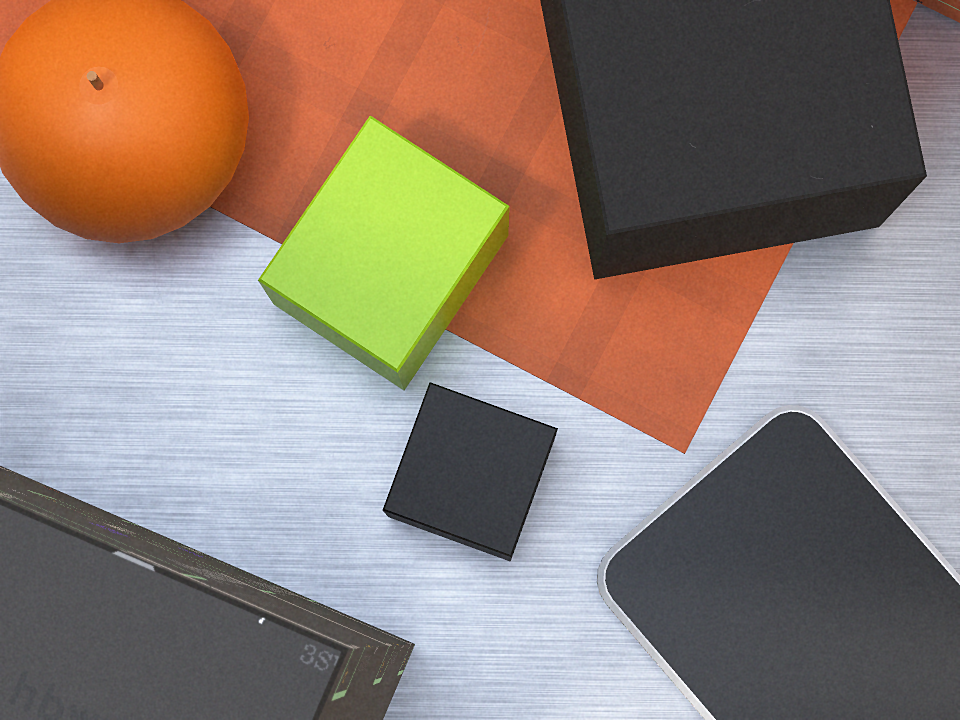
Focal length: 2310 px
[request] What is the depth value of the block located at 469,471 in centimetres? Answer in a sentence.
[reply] Relative to the camera, the block located at 469,471 sits at a depth of 59.5 cm.
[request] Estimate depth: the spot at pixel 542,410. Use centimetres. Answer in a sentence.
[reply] The image puts the spot at pixel 542,410 at a depth of 63.2 cm.
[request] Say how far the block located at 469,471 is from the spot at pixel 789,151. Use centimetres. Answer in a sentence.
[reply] Going straight from the block located at 469,471 to the spot at pixel 789,151 covers 11.6 cm.
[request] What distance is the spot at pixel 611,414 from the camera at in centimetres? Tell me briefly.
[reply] The depth at the spot at pixel 611,414 is 63.1 cm.
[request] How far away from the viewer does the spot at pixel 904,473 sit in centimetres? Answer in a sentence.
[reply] The spot at pixel 904,473 is at a depth of 63.0 cm.
